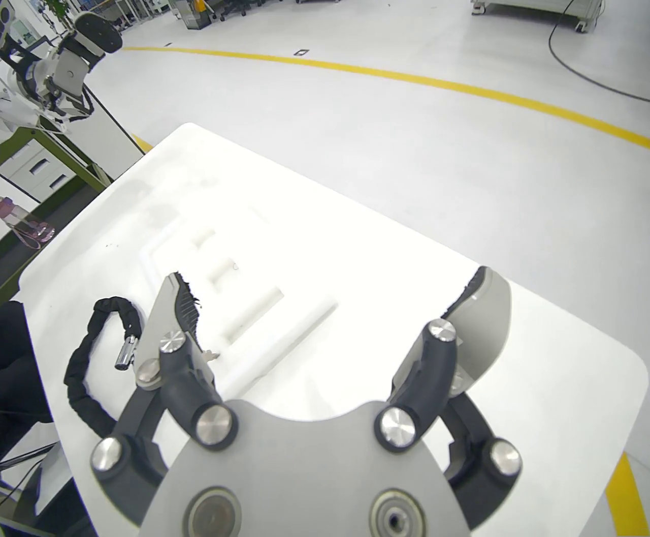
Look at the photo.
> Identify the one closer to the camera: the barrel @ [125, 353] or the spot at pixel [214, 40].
Depth-wise, of the barrel @ [125, 353] and the spot at pixel [214, 40], the nearer is the barrel @ [125, 353].
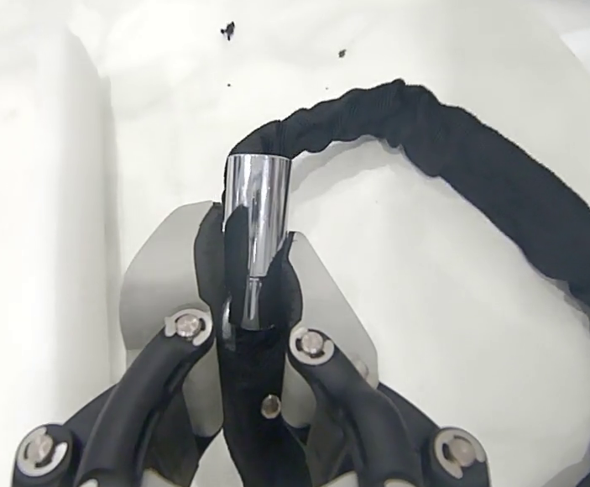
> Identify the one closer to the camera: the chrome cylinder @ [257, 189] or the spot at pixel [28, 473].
Depth-wise, of the chrome cylinder @ [257, 189] and the spot at pixel [28, 473], the nearer is the spot at pixel [28, 473].
